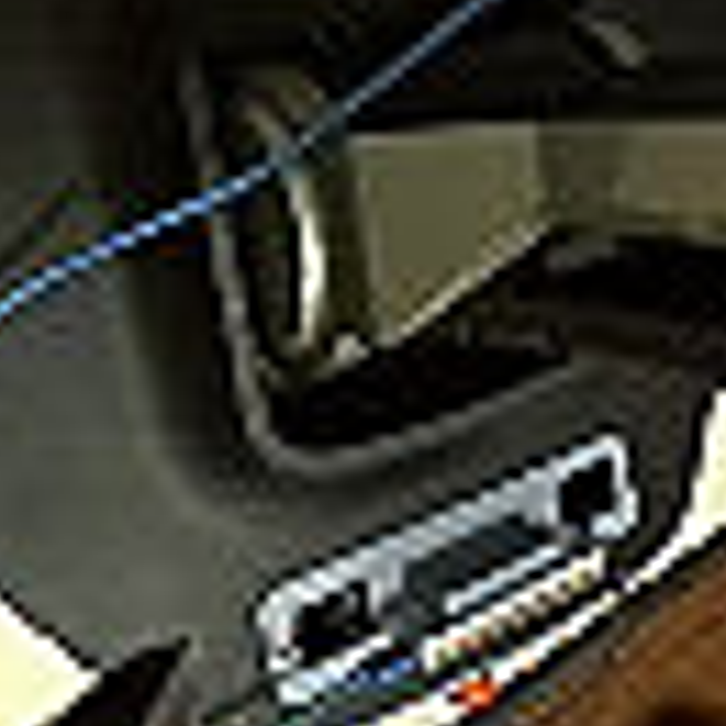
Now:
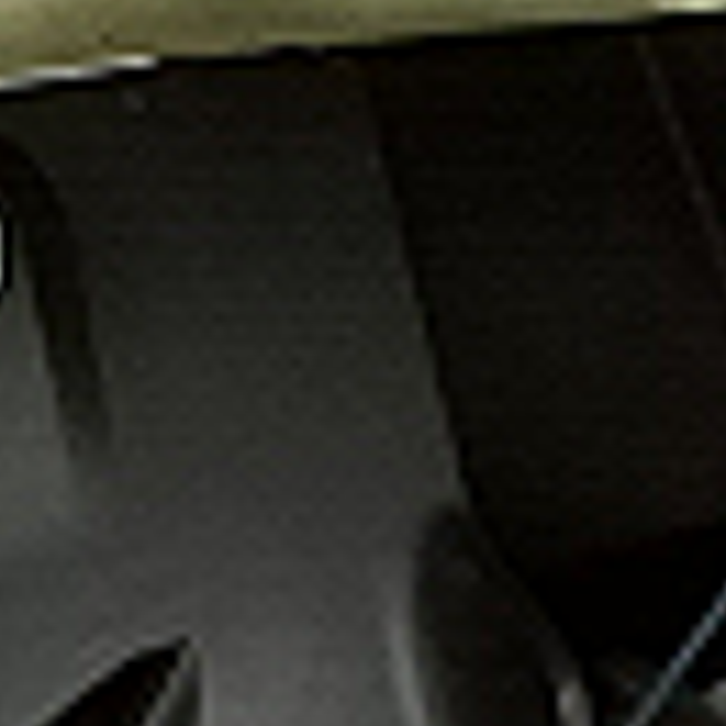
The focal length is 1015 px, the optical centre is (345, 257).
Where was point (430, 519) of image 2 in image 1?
out of view
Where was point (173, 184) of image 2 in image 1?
out of view
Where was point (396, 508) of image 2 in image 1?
out of view
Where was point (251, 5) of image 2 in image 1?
out of view
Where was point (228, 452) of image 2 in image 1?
out of view
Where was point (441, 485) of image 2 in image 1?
out of view
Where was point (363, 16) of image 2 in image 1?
out of view
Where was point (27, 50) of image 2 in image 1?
out of view
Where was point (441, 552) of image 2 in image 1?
out of view
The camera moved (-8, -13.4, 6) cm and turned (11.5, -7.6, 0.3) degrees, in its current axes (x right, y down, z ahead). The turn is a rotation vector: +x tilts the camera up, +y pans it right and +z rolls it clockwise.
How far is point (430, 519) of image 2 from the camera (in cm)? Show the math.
Match in image 1: out of view, so can't triangulate
Depth ≈ 37.5 cm
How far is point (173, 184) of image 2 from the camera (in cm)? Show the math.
Match in image 1: out of view, so can't triangulate
Depth ≈ 36.9 cm
